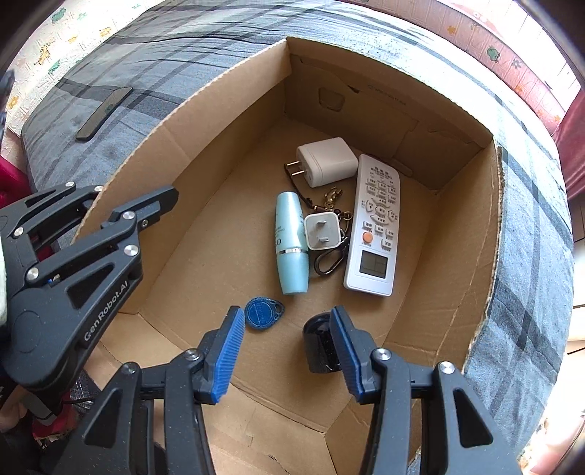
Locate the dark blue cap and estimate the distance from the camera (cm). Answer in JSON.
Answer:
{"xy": [318, 347], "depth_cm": 14.5}

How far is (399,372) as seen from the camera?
6.4 cm

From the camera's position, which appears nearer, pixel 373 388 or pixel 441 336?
pixel 373 388

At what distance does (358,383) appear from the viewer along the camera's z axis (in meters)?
0.066

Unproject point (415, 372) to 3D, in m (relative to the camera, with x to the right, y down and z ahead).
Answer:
(0.050, 0.047, 0.070)

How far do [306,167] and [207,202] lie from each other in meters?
0.101

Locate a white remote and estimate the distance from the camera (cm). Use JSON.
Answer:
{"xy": [377, 227], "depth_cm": 18.1}

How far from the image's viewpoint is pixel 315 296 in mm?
188

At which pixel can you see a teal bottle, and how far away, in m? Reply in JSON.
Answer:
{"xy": [291, 243], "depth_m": 0.174}

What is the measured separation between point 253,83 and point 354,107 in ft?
0.337

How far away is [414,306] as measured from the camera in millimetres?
161

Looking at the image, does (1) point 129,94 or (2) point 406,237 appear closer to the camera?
(2) point 406,237

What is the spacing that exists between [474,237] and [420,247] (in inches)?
3.33

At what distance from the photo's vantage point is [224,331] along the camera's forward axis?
0.092m

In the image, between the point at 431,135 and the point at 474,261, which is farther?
the point at 431,135

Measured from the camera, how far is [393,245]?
0.607 ft

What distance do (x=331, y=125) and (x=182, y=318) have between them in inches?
9.96

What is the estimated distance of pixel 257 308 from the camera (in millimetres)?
181

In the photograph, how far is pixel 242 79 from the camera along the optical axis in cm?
13.6

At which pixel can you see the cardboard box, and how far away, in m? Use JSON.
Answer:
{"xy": [205, 121], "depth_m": 0.133}

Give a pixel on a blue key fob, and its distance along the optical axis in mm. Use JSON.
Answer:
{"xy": [262, 313], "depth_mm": 180}

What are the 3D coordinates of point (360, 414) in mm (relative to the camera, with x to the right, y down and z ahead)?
(54, 121, 132)

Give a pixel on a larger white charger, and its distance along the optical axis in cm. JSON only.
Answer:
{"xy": [327, 162], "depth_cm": 19.2}
